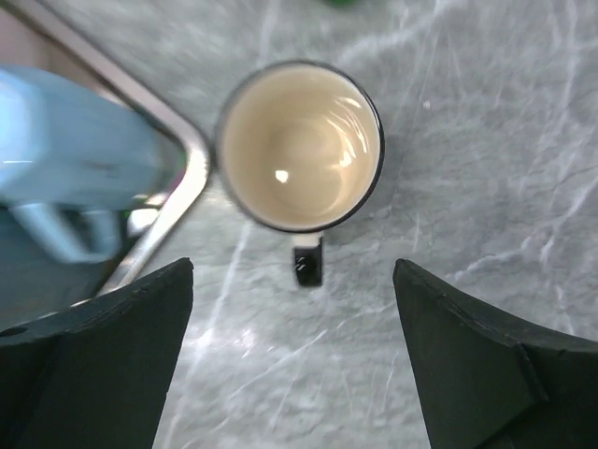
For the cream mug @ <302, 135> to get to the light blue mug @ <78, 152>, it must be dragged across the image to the left.
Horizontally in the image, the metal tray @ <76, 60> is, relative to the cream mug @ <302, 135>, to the left.
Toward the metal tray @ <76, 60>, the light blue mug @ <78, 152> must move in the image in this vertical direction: up.
